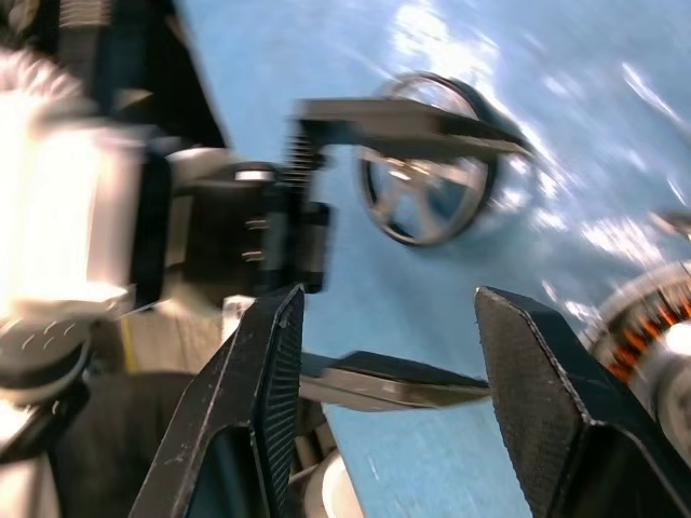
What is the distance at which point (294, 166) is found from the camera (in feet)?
0.465

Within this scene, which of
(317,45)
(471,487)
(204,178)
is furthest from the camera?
(317,45)

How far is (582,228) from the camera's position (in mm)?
180

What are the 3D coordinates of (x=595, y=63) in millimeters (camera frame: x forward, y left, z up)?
(185, -109, 86)

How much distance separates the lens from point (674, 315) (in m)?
0.141

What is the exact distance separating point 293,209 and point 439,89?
138 millimetres

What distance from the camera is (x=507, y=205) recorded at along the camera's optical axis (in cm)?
20.3

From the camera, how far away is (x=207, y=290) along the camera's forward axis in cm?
13.4

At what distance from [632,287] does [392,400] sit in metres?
0.112

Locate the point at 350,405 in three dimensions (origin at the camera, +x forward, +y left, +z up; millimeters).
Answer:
(124, -2, -42)

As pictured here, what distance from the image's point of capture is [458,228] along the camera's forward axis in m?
0.214

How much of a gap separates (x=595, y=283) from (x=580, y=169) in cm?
4.9

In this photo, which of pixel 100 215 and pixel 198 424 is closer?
pixel 198 424

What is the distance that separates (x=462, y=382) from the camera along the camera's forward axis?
12.0cm

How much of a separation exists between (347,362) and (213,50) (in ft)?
1.284

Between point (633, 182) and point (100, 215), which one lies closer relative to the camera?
point (100, 215)

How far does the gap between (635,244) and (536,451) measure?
0.432ft

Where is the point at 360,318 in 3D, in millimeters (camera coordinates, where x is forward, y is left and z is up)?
(255, -9, -35)

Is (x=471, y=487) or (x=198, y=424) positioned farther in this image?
(x=471, y=487)

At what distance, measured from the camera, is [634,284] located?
16.5cm

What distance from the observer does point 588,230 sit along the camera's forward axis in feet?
0.585

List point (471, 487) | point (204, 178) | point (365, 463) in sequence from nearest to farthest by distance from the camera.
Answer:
point (204, 178), point (471, 487), point (365, 463)

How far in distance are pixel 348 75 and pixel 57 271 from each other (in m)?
0.237
